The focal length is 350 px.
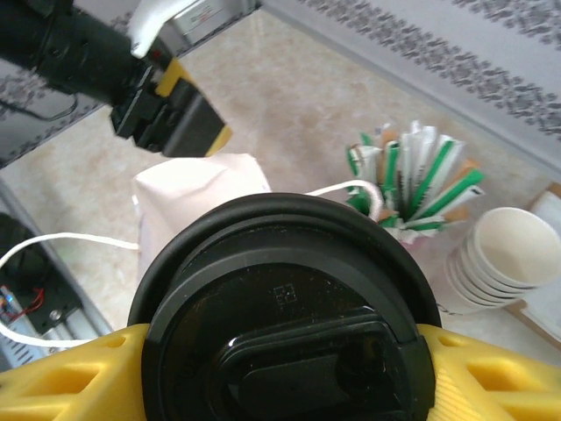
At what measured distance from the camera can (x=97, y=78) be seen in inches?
9.75

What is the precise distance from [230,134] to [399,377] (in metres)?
0.258

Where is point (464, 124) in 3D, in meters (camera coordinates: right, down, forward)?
(0.363, -0.178, 0.676)

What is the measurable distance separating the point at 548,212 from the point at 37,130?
975 millimetres

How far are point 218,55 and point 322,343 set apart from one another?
83.2 cm

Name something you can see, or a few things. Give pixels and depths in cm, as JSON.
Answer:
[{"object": "takeout coffee", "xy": [285, 324], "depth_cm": 8.3}]

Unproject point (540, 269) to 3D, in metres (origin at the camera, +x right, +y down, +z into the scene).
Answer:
(0.266, 0.057, 0.349)

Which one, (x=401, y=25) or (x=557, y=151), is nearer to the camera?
(x=557, y=151)

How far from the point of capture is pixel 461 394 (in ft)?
0.213

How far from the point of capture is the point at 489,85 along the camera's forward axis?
2.069ft

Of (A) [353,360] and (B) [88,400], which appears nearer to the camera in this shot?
(B) [88,400]

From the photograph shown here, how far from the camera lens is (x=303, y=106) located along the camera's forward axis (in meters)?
0.711

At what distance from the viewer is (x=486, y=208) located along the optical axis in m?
0.585

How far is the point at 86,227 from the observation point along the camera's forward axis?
0.592 m

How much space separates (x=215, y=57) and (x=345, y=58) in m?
0.299

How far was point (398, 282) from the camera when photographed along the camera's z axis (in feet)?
0.313

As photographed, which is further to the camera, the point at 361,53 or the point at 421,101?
the point at 361,53

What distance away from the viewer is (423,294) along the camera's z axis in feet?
0.311
